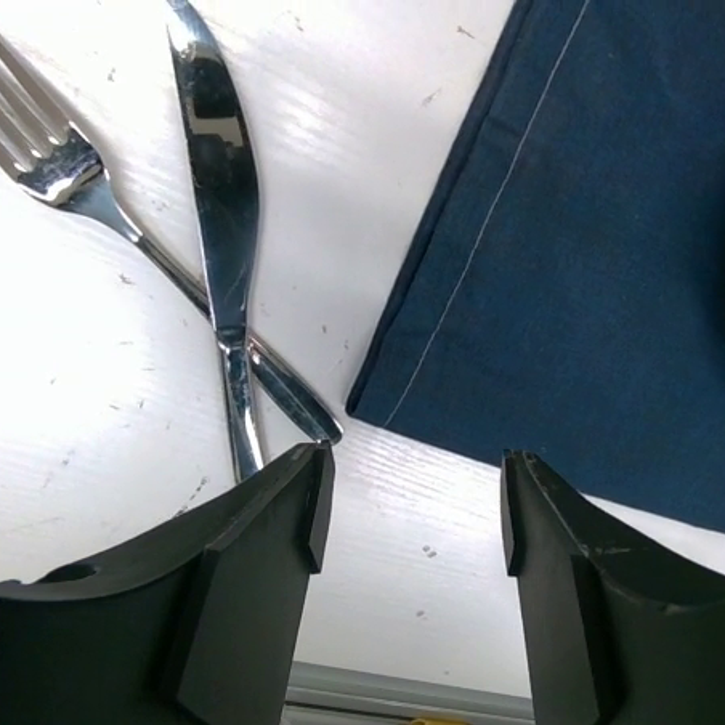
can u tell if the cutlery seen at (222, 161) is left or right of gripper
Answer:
Left, judging by the image.
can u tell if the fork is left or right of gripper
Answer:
Left, judging by the image.
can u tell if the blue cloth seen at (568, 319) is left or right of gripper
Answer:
Right, judging by the image.
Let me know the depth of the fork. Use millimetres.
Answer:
Depth: 200 millimetres.
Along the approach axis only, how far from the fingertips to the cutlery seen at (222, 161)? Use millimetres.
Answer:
119 millimetres along the approach axis.
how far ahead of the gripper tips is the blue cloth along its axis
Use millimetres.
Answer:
126 millimetres forward.
